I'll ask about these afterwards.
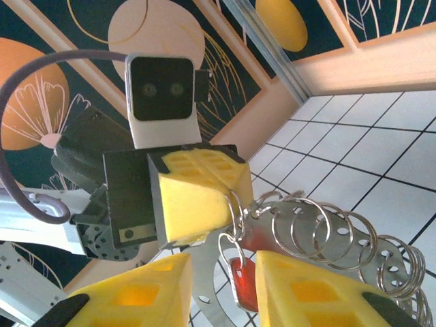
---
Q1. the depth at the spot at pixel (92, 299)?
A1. 2.4 inches

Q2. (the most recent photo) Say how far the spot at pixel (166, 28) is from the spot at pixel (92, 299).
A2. 30.4 inches

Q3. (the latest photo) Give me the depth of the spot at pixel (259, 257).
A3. 3.3 inches

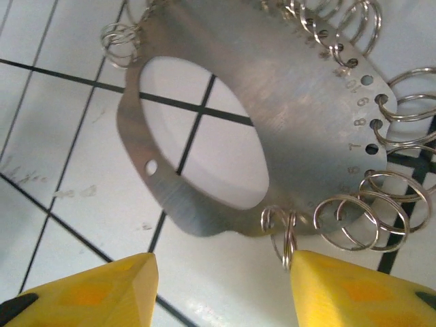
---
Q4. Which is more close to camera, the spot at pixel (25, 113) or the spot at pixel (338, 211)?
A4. the spot at pixel (338, 211)

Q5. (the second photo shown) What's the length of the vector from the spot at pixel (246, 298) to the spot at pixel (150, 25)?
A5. 6.7 inches

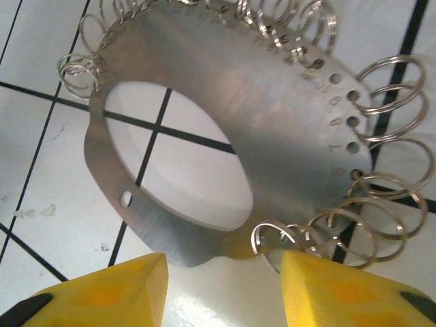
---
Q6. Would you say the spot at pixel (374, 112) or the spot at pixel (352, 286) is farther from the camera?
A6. the spot at pixel (374, 112)

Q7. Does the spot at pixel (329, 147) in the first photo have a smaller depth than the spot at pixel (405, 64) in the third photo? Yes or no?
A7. no

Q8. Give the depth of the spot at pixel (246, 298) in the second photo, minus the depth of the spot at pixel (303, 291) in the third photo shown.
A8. 1.8 inches

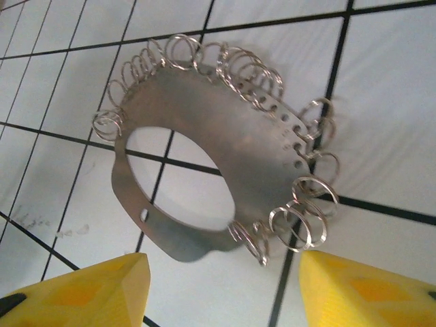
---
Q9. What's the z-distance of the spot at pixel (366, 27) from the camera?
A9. 5.4 inches

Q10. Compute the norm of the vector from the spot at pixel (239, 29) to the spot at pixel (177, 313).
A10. 7.3 inches

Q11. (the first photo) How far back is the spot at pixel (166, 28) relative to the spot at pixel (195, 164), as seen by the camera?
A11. 22.4 inches

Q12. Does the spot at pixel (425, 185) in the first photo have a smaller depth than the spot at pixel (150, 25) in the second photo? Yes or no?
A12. no

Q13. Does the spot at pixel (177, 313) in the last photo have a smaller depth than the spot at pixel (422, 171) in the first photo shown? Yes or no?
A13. yes

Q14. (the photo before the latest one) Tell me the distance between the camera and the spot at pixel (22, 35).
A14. 9.0 inches

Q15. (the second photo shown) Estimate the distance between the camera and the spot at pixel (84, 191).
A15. 7.1 inches

